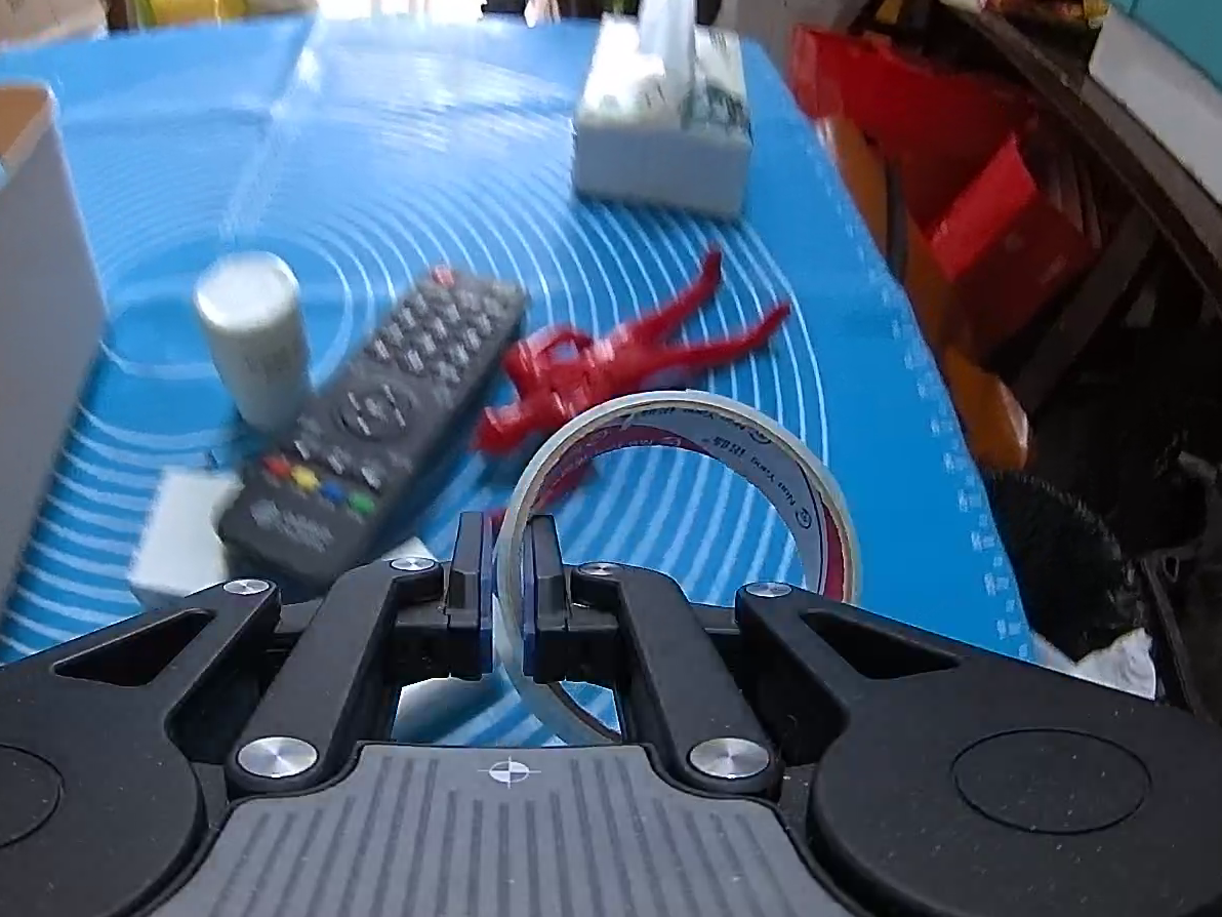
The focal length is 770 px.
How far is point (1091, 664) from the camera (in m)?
0.412
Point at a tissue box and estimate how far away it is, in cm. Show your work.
Location: (646, 146)
Endpoints: (580, 102), (750, 128)
Size in pixels = √((750 - 580)² + (128 - 102)²) = 172 px
Real size ≈ 8.6 cm
Distance = focal length · real size / size in pixels = 770 · 8.6 / 172 = 38.5 cm
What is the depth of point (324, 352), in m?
0.319
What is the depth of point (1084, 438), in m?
0.628
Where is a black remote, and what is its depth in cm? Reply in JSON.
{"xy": [316, 507], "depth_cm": 23.0}
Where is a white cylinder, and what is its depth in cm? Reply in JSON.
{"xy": [247, 298], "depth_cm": 25.4}
